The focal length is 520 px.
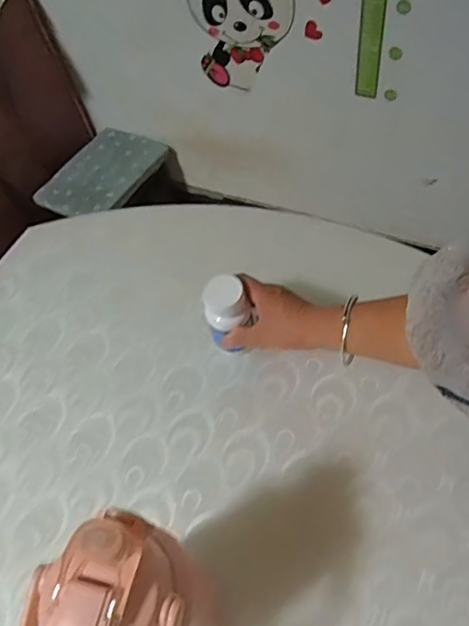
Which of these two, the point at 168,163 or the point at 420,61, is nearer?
the point at 420,61

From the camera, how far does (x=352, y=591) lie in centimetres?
50.4

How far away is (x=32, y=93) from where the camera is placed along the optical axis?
145.4 centimetres

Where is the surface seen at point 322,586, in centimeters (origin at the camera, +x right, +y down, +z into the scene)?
(8.5, 25.5, 51.0)

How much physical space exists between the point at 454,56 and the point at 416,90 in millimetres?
119

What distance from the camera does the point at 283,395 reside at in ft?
2.016

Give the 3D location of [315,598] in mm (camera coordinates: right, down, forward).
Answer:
(78, 263, 504)

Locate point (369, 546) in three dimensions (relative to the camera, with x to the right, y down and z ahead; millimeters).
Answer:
(134, 225, 520)

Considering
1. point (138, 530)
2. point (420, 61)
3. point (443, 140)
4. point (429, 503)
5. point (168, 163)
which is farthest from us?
point (168, 163)

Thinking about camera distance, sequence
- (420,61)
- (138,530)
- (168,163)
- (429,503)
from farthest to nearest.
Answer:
(168,163), (420,61), (429,503), (138,530)

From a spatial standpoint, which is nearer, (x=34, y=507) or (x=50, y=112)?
(x=34, y=507)

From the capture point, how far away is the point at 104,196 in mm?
1453

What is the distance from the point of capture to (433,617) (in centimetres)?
48.5

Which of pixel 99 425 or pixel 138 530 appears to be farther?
pixel 99 425

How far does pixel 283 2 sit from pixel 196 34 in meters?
0.258

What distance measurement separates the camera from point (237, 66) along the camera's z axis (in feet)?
4.154

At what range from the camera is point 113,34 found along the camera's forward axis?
134.4 cm

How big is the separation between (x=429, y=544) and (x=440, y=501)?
45 mm

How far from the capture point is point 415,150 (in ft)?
3.940

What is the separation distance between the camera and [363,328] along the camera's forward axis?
50.3 cm

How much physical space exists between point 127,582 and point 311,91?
1.148 metres

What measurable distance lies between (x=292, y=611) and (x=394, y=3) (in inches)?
41.16

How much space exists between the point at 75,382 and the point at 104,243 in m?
0.215
